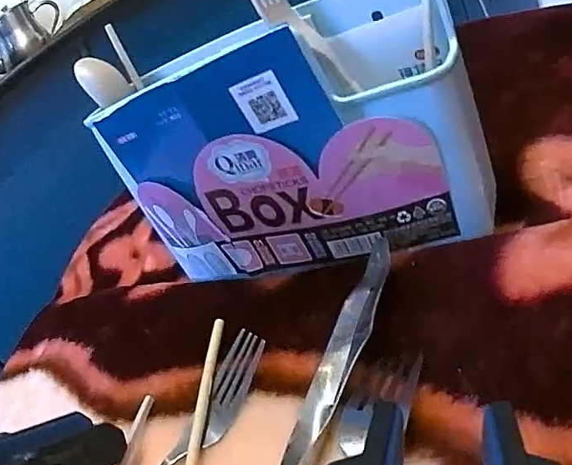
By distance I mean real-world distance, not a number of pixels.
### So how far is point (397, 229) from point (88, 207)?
Roughly 0.627m.

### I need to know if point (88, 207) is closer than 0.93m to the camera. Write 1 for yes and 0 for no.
1

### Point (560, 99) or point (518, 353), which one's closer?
Point (518, 353).

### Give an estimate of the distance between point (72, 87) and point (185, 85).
Roughly 0.584m.

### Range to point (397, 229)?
Roughly 0.224m.

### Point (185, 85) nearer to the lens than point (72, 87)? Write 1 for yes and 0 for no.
1

